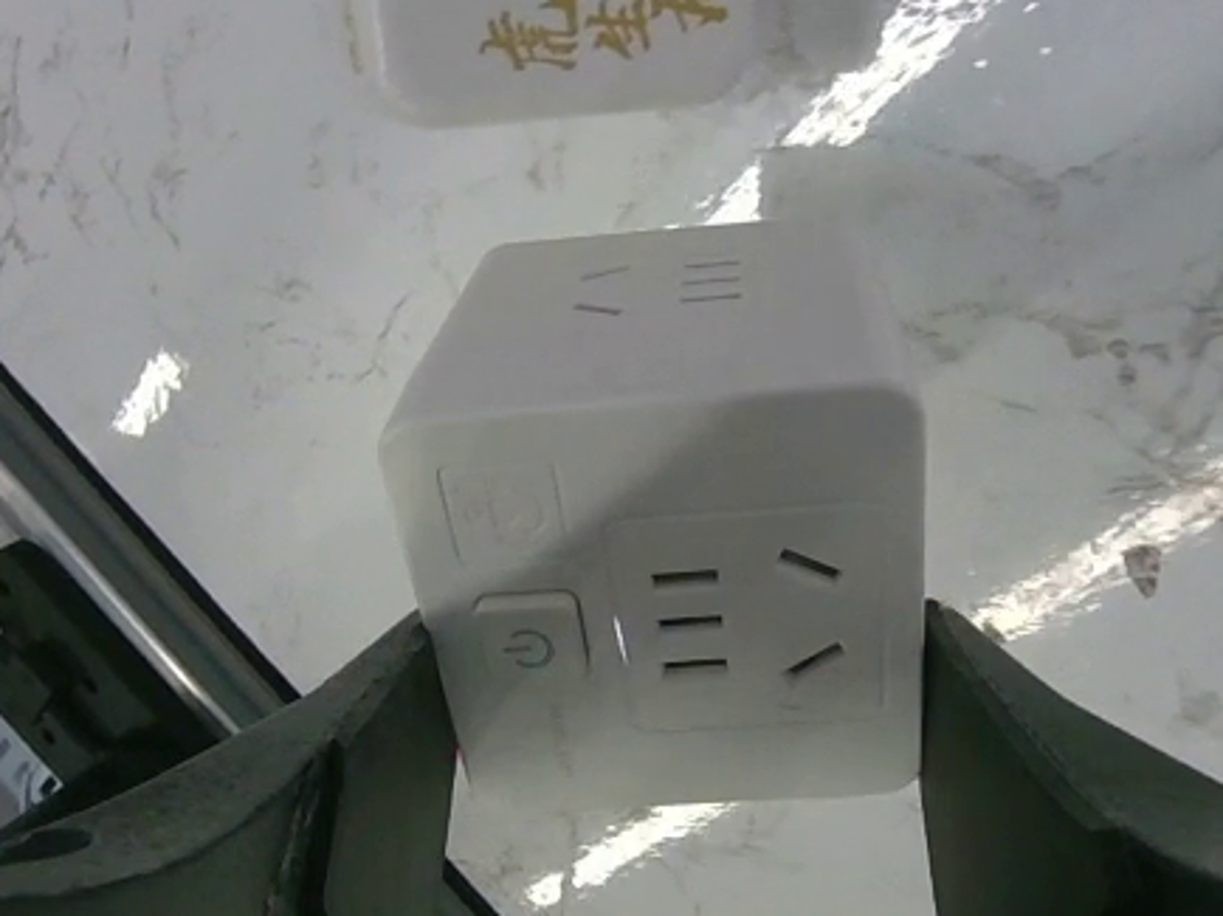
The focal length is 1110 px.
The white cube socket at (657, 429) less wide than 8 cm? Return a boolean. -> True
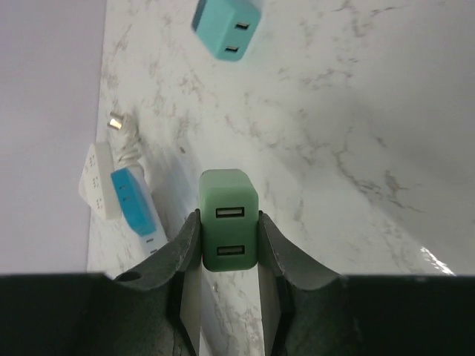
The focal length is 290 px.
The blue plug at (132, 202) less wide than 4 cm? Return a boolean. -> True
